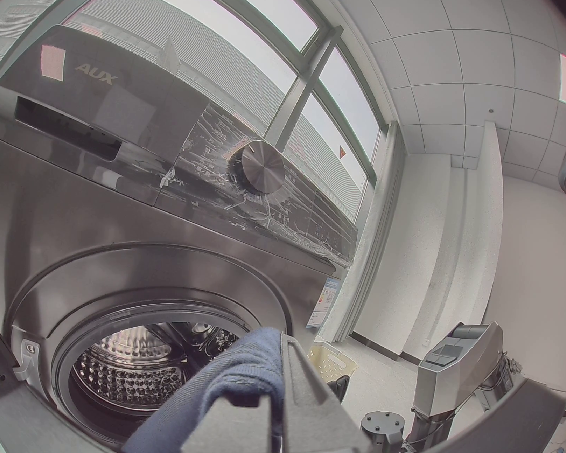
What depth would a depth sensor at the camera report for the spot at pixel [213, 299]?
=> 0.20m
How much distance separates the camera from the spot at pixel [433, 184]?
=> 2.09m
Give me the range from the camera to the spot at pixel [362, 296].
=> 1.98m
